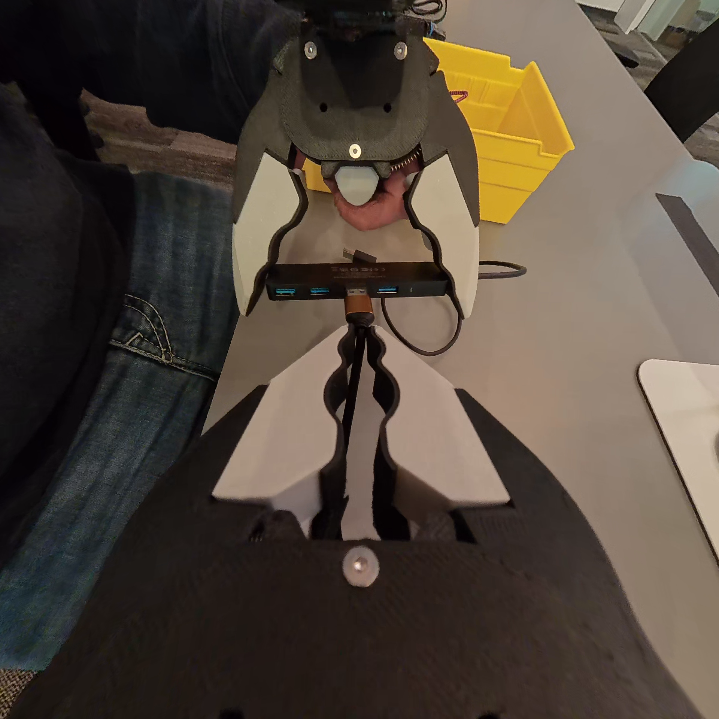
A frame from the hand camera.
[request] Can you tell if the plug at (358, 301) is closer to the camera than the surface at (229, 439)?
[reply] No
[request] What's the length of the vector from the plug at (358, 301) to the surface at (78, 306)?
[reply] Straight line: 20.8cm.
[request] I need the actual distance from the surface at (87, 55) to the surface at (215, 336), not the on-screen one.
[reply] ~23.2cm
